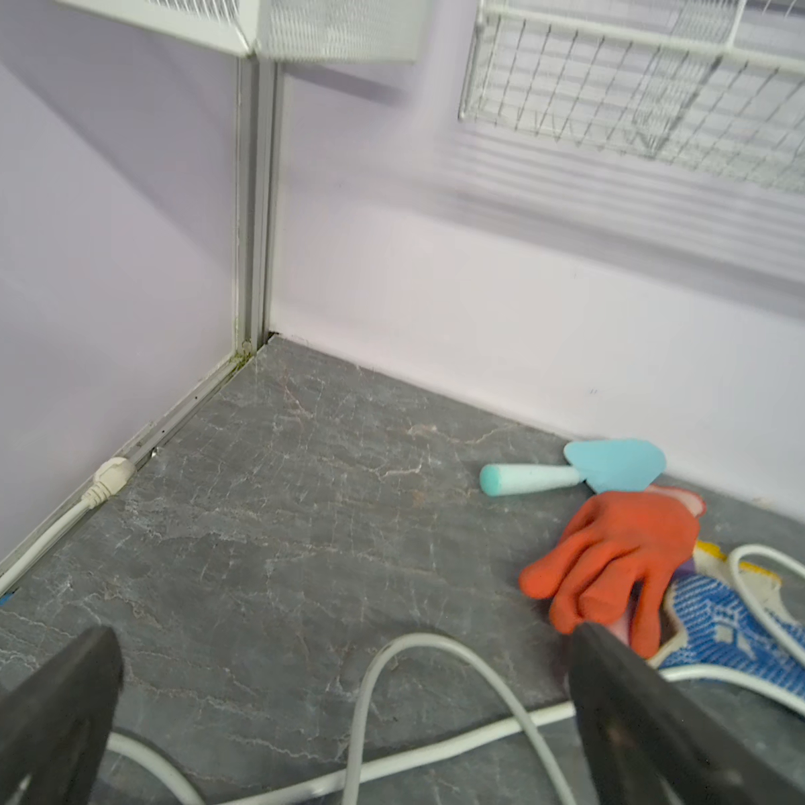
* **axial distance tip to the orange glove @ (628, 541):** 0.184 meters
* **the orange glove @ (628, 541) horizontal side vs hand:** right
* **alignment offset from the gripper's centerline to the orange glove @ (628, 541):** 0.214 meters to the right, then 0.146 meters down
